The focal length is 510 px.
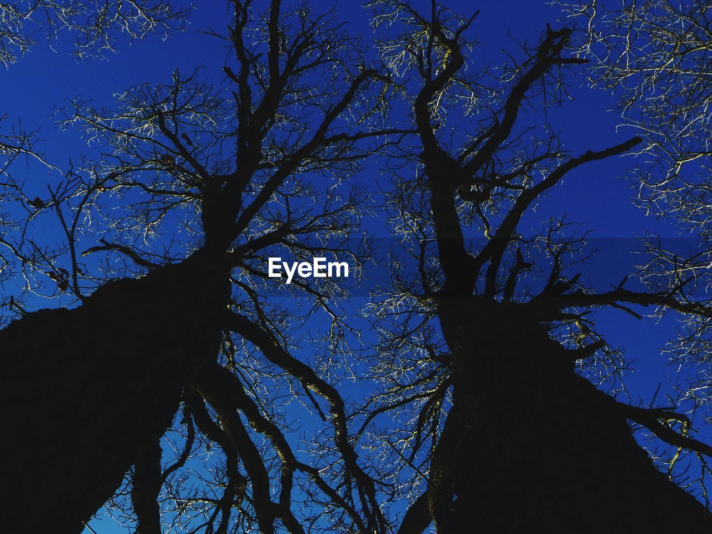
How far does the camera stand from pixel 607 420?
116 inches

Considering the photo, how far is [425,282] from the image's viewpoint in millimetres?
4750

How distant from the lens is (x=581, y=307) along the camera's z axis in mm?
5105

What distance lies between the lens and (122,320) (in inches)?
124

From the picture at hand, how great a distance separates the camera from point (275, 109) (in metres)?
5.81

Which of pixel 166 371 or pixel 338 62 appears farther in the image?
pixel 338 62

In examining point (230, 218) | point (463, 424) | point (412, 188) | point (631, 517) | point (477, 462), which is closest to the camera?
point (631, 517)

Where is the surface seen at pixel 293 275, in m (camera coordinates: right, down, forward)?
(-0.81, 0.11, 6.69)

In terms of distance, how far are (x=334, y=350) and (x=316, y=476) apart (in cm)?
188

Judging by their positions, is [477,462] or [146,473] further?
[146,473]

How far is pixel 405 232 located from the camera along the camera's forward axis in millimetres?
6590

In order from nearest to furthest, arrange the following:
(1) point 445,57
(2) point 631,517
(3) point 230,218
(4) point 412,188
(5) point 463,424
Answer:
(2) point 631,517 < (5) point 463,424 < (3) point 230,218 < (4) point 412,188 < (1) point 445,57

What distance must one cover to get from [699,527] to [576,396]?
1041mm

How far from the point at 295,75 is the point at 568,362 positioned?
15.0ft

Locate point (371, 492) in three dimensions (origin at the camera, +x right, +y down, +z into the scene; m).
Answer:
(0.15, 2.14, 4.87)

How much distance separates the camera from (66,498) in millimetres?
2297

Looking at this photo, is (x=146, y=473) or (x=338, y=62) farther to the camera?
(x=338, y=62)

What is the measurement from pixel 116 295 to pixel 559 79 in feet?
16.6

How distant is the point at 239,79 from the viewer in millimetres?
6039

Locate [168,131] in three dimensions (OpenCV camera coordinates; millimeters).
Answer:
(-2140, -1549, 5844)

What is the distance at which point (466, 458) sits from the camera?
3.13 m

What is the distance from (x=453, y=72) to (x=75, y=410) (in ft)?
17.1

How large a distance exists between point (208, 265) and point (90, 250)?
67.3 inches
